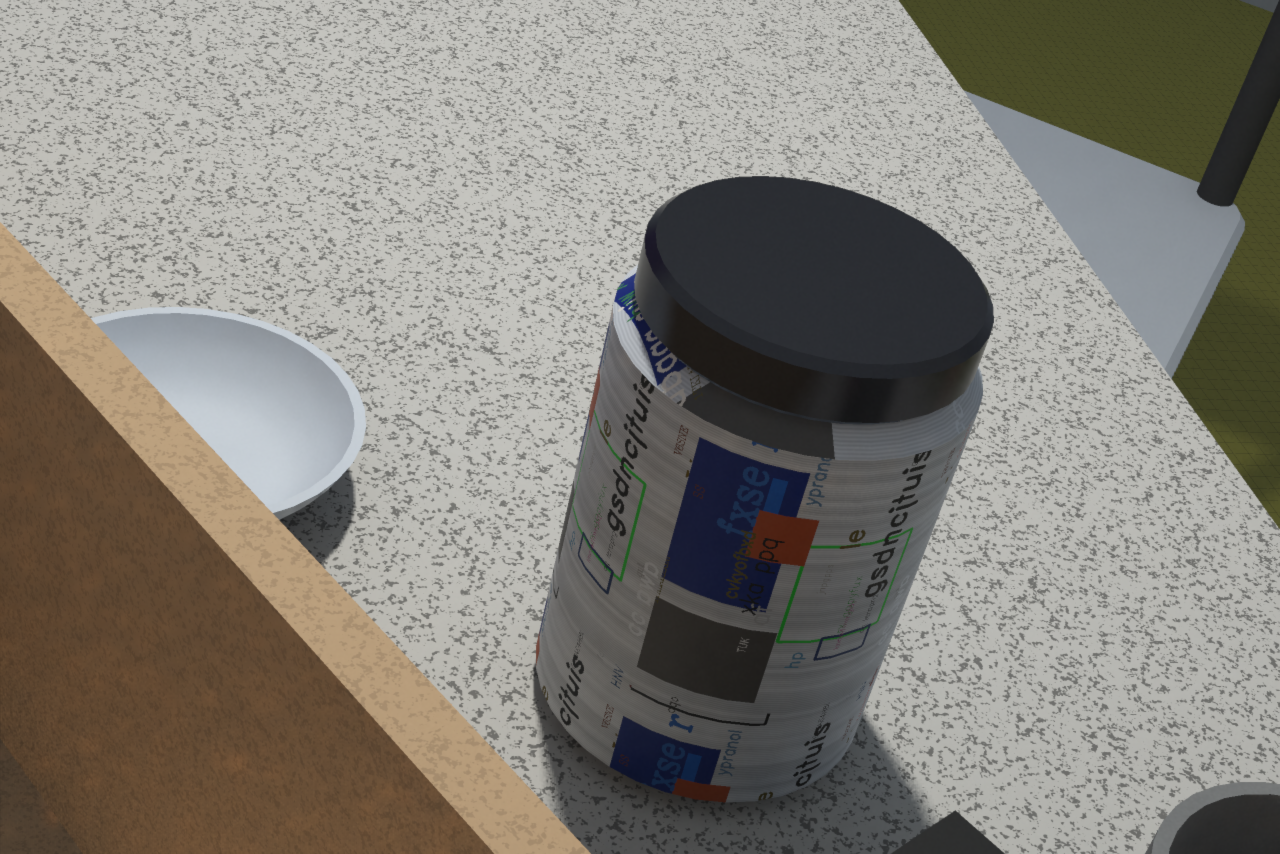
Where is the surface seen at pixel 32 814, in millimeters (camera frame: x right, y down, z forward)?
(-128, 82, 386)

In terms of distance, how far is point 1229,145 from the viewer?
1.344 m

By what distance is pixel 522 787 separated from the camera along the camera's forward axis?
26.3 centimetres

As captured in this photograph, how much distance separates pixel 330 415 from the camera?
0.498 meters

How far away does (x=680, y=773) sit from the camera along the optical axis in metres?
0.420

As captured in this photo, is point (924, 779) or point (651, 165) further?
point (651, 165)

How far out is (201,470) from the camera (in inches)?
11.97

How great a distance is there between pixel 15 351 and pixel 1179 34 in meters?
2.829

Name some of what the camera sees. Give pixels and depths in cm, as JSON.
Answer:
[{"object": "jar", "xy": [757, 483], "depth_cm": 37.0}]

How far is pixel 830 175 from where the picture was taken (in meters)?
0.700

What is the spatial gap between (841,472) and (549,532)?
14.8cm

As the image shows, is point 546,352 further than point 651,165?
No

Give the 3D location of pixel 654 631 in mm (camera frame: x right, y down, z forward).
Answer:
(3, 45, 400)

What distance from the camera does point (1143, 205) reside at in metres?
1.345

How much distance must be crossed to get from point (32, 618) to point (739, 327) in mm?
152

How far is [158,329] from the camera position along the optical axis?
0.508m

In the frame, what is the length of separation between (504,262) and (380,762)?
35.0 centimetres

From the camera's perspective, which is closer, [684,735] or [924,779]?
[684,735]
